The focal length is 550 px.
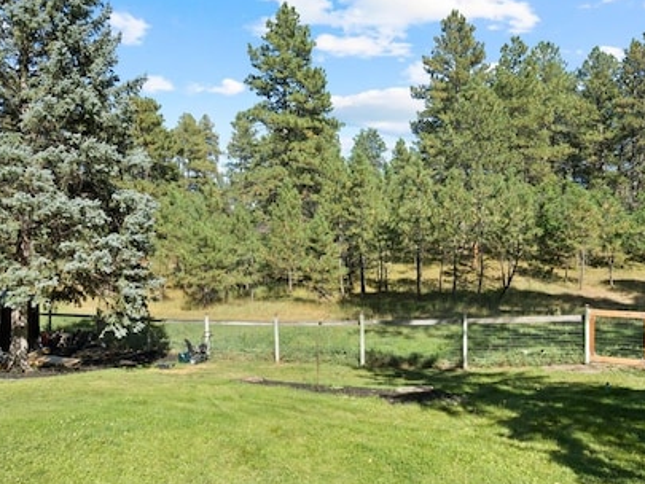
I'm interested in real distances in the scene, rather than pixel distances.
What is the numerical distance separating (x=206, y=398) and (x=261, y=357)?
6.16m

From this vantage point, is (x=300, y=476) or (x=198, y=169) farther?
(x=198, y=169)

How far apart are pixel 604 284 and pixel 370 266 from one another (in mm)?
14367

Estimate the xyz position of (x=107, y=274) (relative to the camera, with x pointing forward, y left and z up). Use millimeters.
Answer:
(13655, 5462, -834)

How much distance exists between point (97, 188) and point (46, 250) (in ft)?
6.85

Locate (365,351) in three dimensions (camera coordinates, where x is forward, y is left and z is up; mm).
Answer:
(15125, -1184, -3039)

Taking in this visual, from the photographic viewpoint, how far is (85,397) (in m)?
9.06

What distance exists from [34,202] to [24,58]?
160 inches

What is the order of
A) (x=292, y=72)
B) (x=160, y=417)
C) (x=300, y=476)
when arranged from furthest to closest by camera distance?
(x=292, y=72)
(x=160, y=417)
(x=300, y=476)

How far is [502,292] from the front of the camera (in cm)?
3046

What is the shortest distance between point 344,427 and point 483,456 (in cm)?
188

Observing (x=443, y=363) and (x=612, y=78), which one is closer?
(x=443, y=363)

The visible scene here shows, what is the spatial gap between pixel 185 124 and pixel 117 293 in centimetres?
4172

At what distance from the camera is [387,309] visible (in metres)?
28.2

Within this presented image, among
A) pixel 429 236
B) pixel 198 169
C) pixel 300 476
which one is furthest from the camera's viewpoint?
pixel 198 169

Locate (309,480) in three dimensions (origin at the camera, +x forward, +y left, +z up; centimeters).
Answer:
(535, 13, -236)

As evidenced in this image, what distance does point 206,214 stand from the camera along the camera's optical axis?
31.8 meters

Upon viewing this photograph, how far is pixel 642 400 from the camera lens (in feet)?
27.2

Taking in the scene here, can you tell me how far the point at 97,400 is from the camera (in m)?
8.61

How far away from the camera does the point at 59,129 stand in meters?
13.2

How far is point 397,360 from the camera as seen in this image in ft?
46.5

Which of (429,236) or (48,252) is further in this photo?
(429,236)

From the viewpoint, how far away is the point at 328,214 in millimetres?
28911
